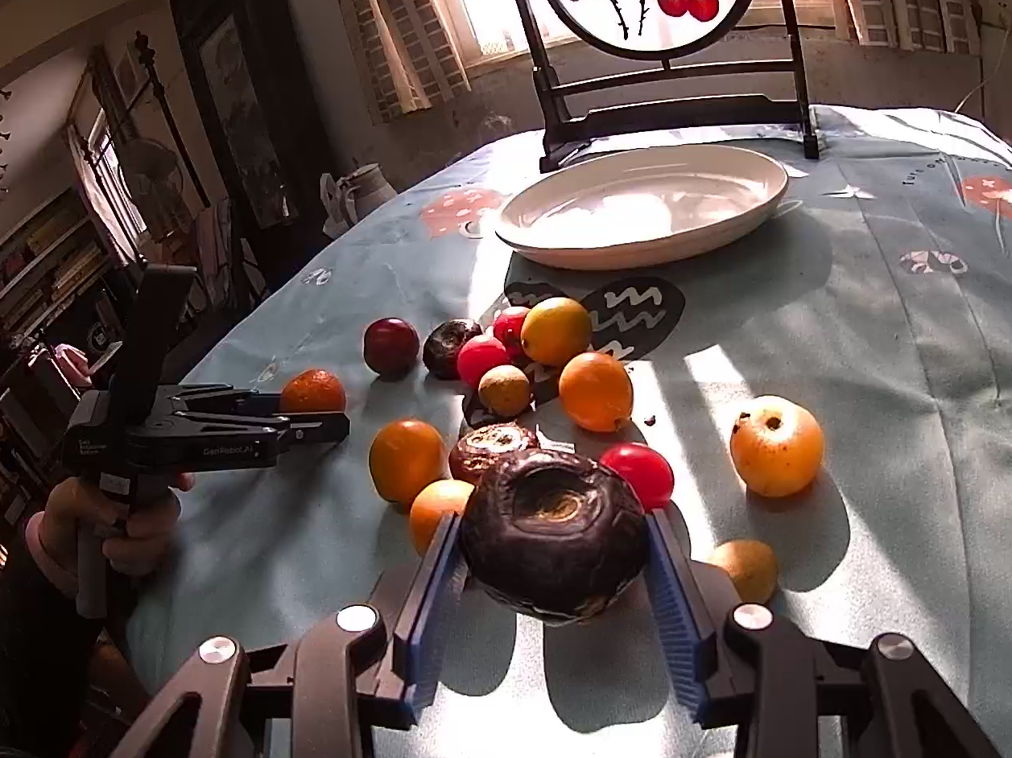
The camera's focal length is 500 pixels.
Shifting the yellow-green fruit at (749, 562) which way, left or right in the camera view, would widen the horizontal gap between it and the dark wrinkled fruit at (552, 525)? right
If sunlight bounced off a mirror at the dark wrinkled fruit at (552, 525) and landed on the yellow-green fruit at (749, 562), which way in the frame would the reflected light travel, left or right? right
